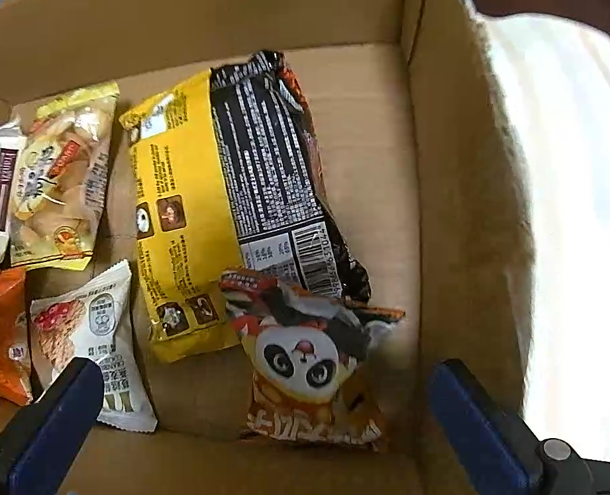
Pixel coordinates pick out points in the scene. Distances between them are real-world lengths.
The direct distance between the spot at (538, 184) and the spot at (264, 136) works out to 0.15 metres.
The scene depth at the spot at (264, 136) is 0.19 metres.
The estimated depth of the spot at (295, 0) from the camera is 0.19 metres.
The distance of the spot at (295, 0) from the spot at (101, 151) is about 0.14 metres.
